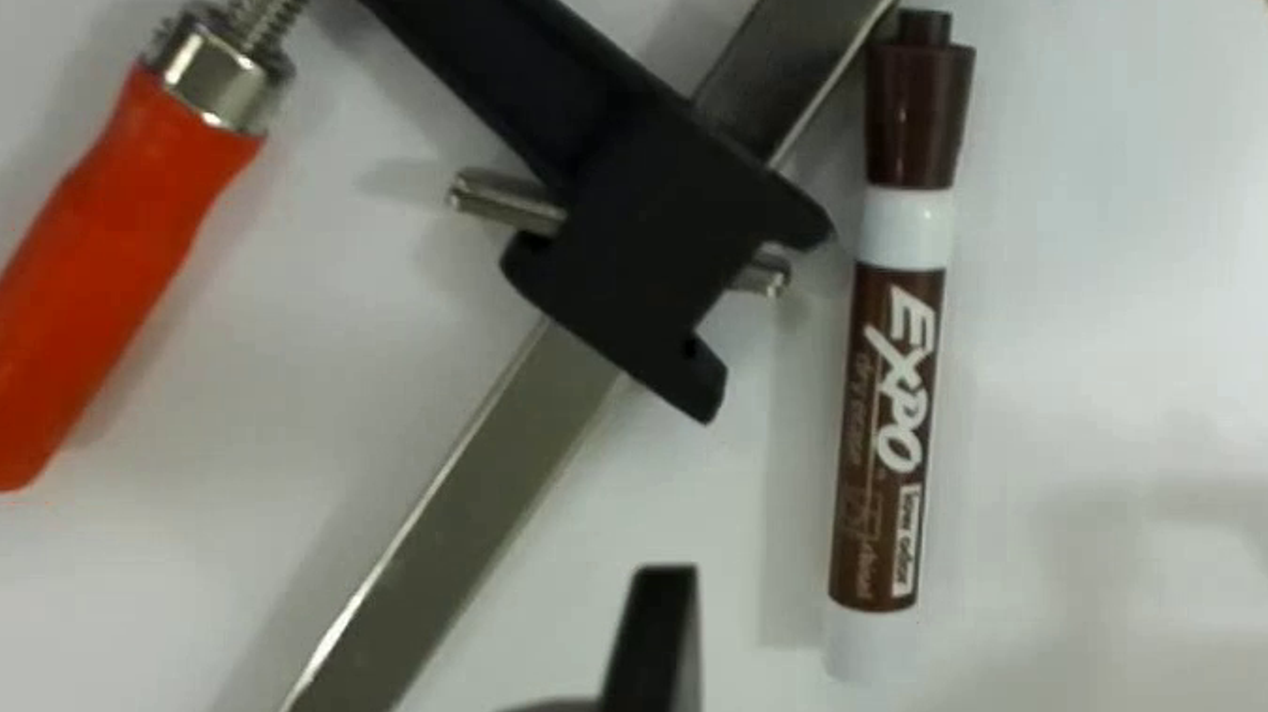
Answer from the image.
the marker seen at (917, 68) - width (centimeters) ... 1.5
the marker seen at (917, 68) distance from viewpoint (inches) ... 8.5
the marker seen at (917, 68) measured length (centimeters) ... 11.5
